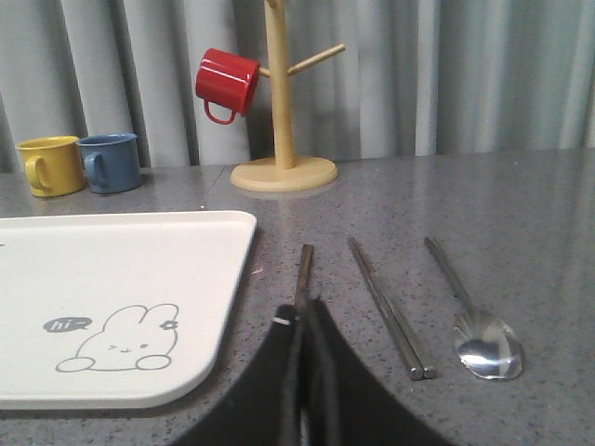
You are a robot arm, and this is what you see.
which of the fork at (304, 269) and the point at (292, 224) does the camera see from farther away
the point at (292, 224)
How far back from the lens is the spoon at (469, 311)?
30 centimeters
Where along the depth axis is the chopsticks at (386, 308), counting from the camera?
31 centimeters
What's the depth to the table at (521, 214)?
46 centimeters
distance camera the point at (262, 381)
8 centimeters
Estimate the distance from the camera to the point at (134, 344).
29 centimeters
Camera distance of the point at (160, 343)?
29 centimeters
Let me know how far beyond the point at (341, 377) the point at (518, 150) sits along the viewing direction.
64 centimeters
